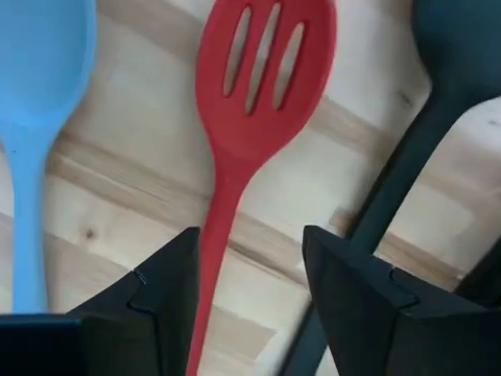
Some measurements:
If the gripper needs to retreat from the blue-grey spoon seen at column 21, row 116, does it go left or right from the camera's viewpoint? Right
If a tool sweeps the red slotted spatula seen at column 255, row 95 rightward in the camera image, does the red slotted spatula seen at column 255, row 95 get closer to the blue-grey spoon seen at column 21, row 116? No
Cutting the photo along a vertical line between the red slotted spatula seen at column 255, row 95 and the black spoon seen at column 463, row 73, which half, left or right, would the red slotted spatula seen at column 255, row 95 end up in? Left
